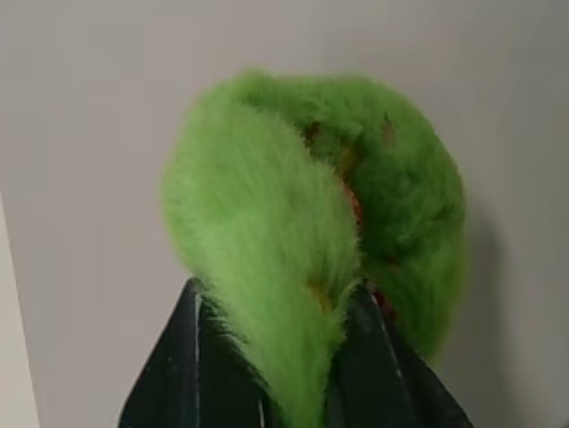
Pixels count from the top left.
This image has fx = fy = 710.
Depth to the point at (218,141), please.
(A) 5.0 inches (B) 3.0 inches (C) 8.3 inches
B
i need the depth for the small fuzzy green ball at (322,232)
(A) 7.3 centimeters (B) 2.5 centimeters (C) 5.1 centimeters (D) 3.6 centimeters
A
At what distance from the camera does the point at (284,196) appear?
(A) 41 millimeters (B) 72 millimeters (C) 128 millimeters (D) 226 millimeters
B
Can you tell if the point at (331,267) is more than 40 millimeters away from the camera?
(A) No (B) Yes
B
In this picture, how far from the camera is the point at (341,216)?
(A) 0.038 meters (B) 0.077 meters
B
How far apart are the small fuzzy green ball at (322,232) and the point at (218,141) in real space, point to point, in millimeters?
15 millimeters
